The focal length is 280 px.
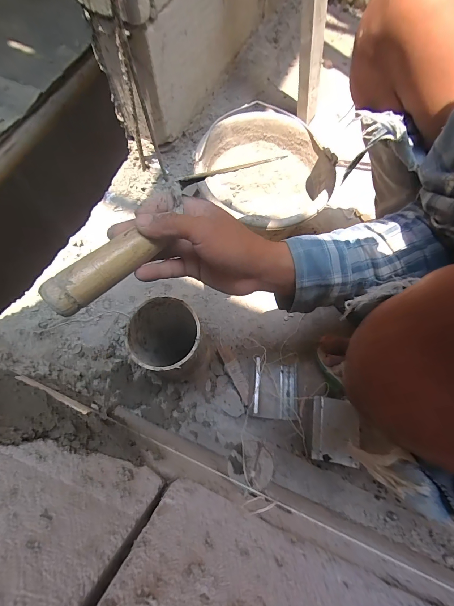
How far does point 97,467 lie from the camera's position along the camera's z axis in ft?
0.48

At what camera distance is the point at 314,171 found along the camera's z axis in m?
0.52

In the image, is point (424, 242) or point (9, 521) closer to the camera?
point (9, 521)

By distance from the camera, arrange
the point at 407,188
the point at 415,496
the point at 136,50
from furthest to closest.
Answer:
the point at 136,50
the point at 407,188
the point at 415,496

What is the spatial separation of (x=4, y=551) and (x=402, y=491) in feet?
0.76

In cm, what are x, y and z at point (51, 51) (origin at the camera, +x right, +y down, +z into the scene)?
(-47.1, -67.4, 74.6)

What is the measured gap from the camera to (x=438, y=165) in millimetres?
260

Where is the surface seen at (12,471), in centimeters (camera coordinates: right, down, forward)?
(-8.2, 6.5, 10.7)

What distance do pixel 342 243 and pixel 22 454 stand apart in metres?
0.28

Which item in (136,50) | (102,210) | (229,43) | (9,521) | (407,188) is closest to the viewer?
(9,521)

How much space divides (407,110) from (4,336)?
0.64 metres

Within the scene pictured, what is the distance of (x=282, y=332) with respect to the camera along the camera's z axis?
0.54 metres

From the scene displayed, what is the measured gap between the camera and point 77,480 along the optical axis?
0.12 meters

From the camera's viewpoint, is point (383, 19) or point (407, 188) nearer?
point (383, 19)

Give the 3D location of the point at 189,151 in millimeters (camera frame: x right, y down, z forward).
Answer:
(-87, -354, 651)

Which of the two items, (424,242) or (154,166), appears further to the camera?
(154,166)

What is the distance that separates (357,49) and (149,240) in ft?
1.03

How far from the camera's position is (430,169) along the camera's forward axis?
0.880 feet

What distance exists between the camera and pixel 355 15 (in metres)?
0.97

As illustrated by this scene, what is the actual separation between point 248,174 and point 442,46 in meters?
0.31

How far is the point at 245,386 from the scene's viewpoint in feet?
1.55

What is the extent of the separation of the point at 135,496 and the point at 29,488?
0.05 meters

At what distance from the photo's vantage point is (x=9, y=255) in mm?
1313
